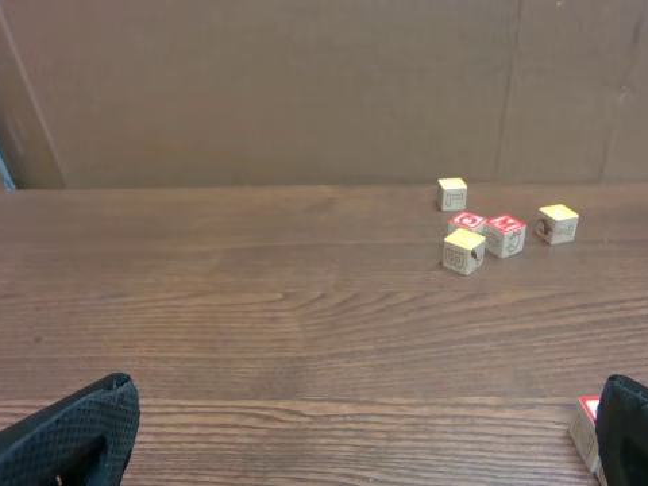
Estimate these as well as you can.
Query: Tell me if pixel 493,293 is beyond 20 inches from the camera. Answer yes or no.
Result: No
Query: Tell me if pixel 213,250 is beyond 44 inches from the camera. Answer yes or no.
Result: No
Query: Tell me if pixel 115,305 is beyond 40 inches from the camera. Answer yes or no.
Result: No
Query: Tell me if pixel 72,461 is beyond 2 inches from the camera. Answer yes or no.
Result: Yes
